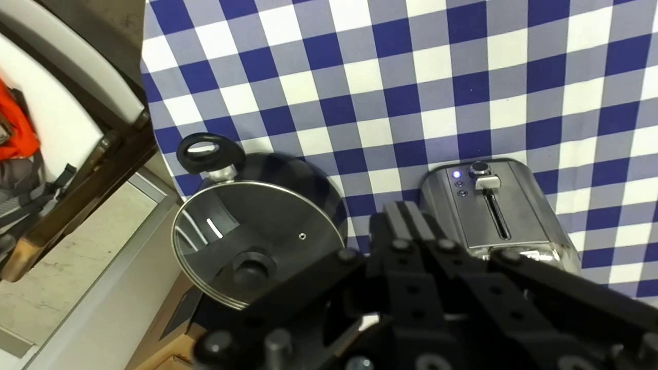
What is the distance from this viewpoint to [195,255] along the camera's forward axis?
562 millimetres

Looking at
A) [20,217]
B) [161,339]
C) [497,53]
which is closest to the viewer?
[497,53]

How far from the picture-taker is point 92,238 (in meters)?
1.82

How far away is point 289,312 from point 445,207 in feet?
1.32

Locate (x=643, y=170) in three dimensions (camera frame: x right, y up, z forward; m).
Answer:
(0.430, 0.021, 0.516)

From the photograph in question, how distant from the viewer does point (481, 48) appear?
1.496 ft

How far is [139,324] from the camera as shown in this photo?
1185mm

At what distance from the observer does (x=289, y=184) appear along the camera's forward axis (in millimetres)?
483

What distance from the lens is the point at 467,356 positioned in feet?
0.25

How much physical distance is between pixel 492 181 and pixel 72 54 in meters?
0.93

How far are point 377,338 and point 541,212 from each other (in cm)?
40.9

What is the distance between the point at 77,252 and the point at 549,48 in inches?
84.52

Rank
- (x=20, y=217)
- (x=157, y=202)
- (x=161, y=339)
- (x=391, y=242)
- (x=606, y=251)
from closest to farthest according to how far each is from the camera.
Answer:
(x=391, y=242), (x=606, y=251), (x=20, y=217), (x=161, y=339), (x=157, y=202)

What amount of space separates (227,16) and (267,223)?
0.27 metres

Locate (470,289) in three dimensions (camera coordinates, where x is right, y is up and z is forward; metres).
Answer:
(0.038, -0.028, 0.101)

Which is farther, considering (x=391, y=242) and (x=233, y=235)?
(x=233, y=235)

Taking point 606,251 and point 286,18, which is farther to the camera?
point 606,251

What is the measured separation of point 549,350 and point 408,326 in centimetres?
2.8

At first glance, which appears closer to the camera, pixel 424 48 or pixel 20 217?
pixel 424 48

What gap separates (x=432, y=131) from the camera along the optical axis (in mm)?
518

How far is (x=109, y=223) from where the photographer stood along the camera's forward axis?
5.724ft

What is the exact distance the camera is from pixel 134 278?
1.27 metres

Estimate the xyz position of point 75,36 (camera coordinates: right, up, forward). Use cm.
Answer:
(-57.6, 34.1, 85.9)
